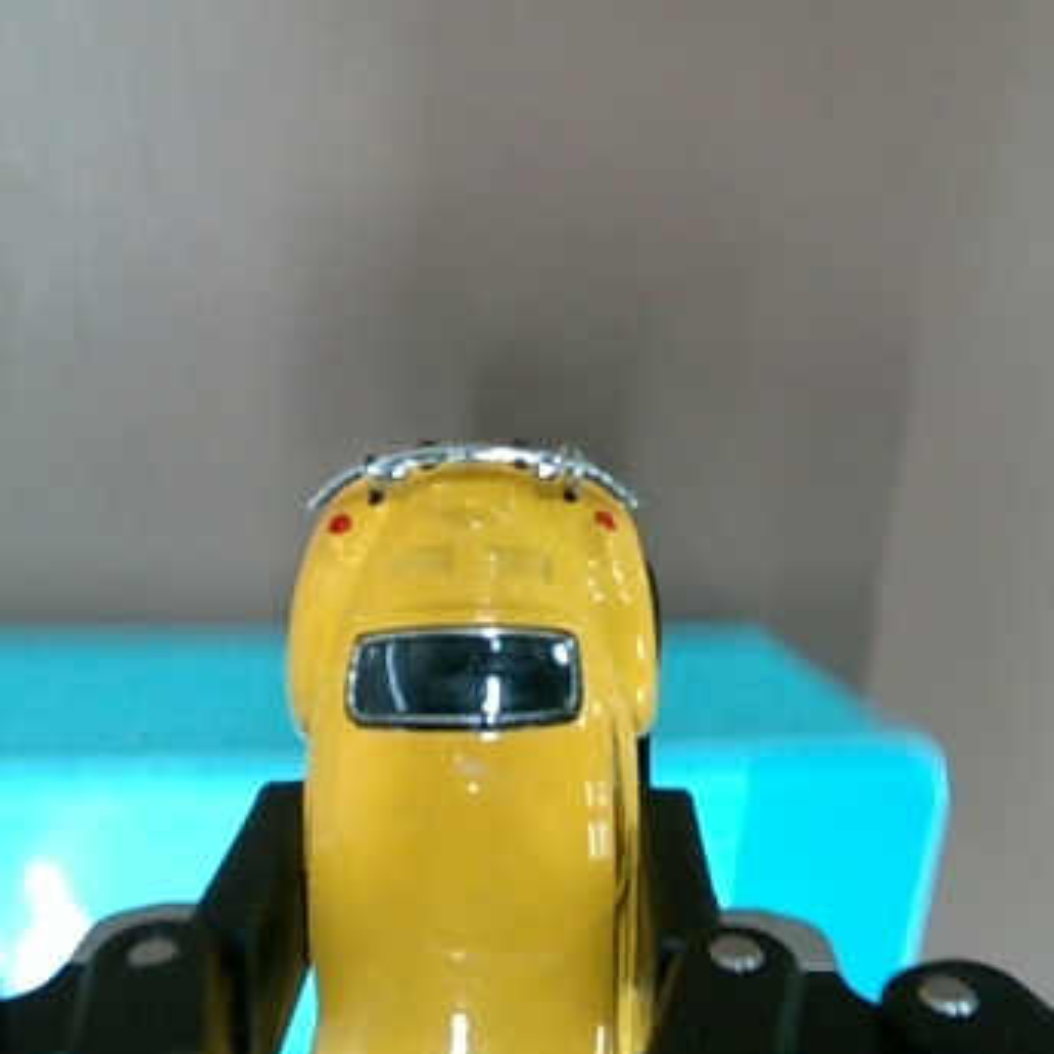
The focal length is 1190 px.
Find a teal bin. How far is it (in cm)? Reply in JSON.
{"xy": [105, 764], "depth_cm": 26.6}
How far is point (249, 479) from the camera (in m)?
0.37
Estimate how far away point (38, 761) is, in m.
0.27
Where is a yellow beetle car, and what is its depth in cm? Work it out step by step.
Pixel: (473, 657)
Edges: (307, 784), (641, 784)
Size in pixels = 641 − 307 = 334 px
Real size ≈ 4.0 cm
Depth = focal length × real size / size in pixels = 1190 × 4.0 / 334 = 14.3 cm
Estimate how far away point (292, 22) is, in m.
0.34
